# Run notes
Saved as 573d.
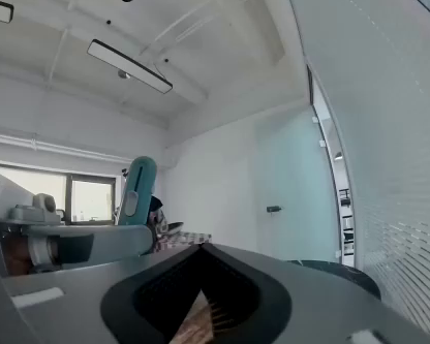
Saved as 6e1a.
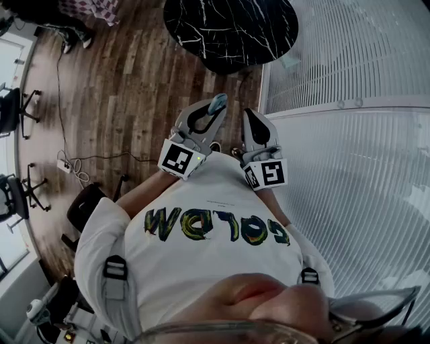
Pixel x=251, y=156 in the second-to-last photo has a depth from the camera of 2.48 m.
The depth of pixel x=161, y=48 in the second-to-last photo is 1.89 m.
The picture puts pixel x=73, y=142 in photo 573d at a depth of 1.95 m.
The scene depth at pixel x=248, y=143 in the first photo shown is 2.53 m.
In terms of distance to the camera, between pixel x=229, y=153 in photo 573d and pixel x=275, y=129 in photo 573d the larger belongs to pixel x=229, y=153 in photo 573d.
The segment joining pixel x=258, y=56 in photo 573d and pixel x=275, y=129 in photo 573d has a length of 1.45 m.
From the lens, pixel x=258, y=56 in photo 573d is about 2.40 m away.
